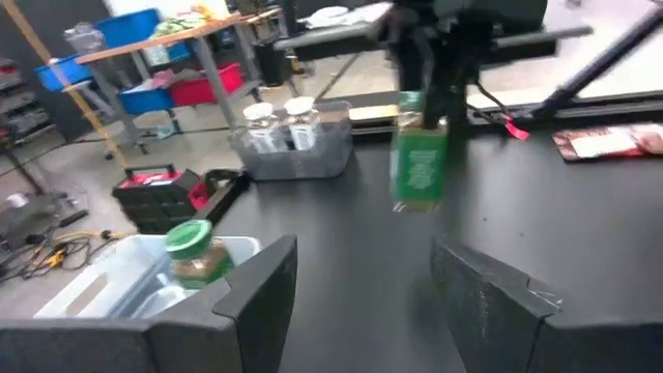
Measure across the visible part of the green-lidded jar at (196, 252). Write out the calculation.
True size ≈ 4.8 cm
Edges: (171, 267), (218, 240)
Size in pixels = √((218 − 171)² + (267 − 240)²) = 54 px
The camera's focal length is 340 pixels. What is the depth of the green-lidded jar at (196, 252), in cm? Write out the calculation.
Distance from the camera = focal length × true size ÷ size in pixels = 340 × 4.8 ÷ 54 = 30.2 cm
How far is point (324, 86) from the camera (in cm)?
381.4
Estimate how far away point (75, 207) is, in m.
2.802
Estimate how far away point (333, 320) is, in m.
0.331
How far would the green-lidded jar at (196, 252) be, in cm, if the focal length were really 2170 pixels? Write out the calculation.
Distance from the camera = focal length × true size ÷ size in pixels = 2170 × 4.8 ÷ 54 = 192.9 cm
